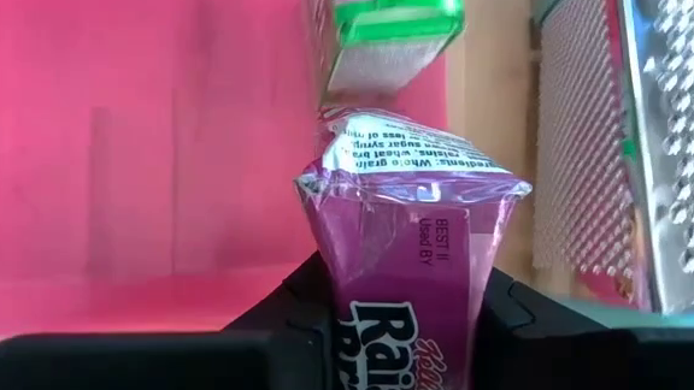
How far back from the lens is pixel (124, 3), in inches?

~8.6 in

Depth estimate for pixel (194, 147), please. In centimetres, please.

~22.4 cm

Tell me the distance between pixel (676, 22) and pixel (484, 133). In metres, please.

~0.107 m

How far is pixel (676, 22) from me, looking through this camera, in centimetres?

~16.9 cm

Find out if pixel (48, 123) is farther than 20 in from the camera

No

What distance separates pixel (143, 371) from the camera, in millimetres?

~37 mm

